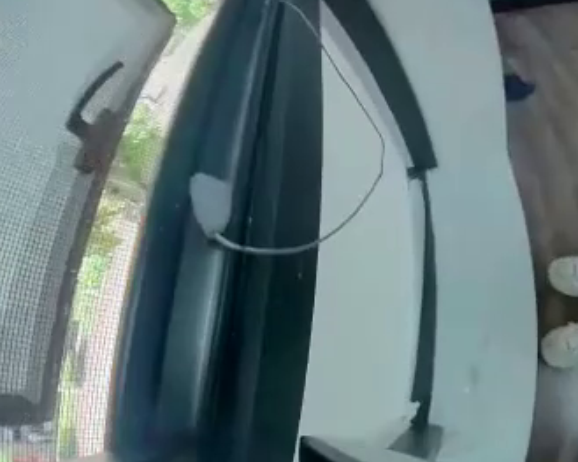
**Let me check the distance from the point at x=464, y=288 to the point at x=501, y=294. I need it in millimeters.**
114

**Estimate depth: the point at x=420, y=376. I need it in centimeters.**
69.7

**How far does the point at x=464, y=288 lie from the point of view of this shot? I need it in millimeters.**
763

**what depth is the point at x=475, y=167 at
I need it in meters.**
0.901

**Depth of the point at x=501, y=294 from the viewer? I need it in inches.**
27.4

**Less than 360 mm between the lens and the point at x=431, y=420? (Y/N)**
N

